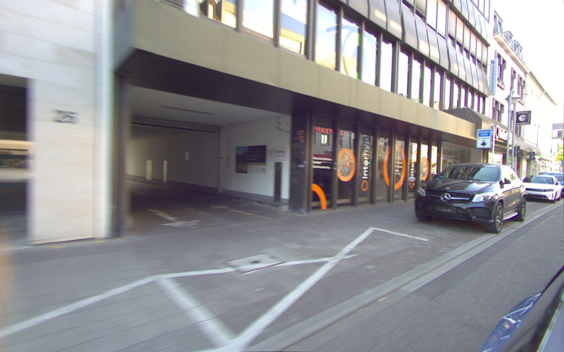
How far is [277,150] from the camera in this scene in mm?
9783

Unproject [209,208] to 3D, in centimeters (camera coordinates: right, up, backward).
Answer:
(-219, -109, -929)

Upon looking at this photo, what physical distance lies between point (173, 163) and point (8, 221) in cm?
1079

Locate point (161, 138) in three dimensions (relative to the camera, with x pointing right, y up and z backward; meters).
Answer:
(-7.30, 2.09, -18.25)

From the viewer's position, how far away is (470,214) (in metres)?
7.09

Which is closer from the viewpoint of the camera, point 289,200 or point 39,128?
point 39,128

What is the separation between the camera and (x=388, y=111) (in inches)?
347

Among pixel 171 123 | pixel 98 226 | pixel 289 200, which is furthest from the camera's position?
pixel 171 123

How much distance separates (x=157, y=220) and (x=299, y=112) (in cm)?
491

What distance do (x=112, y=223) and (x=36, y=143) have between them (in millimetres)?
1746

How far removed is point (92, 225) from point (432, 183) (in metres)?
8.04

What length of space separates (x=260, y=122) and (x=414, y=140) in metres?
8.99

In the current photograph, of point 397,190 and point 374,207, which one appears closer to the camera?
point 374,207

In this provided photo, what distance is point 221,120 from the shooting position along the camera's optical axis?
1132 cm

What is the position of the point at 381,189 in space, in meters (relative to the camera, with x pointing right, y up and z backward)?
(4.43, -0.71, -12.55)

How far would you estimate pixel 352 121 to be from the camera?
10.4 metres

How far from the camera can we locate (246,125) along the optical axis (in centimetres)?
1121

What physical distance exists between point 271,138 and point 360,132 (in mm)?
4051

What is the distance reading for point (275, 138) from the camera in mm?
9942

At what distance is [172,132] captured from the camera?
16.1 meters

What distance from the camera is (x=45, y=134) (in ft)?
15.5

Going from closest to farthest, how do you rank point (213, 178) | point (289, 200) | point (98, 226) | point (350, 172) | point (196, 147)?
1. point (98, 226)
2. point (289, 200)
3. point (350, 172)
4. point (213, 178)
5. point (196, 147)

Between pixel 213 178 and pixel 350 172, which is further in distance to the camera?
pixel 213 178
